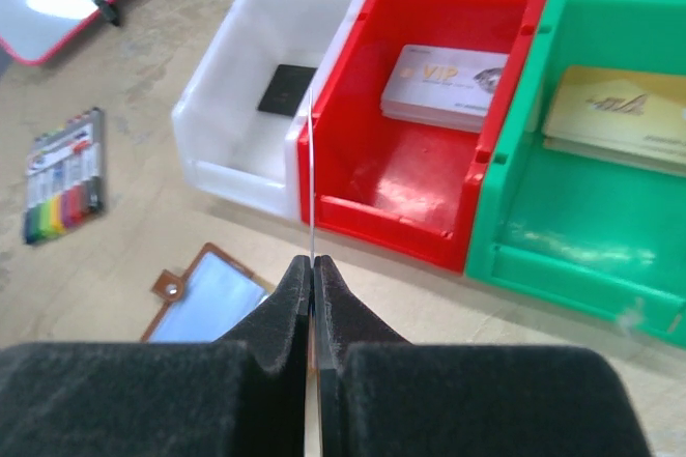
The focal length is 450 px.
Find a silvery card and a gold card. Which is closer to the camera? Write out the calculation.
Silvery card: at (445, 74), depth ~ 34.1 cm
Gold card: at (636, 107), depth ~ 28.5 cm
Comparison: 28.5 < 34.1
Closer to the camera: gold card
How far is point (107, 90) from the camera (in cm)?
52.8
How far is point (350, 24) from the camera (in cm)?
32.2
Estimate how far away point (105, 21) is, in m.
0.59
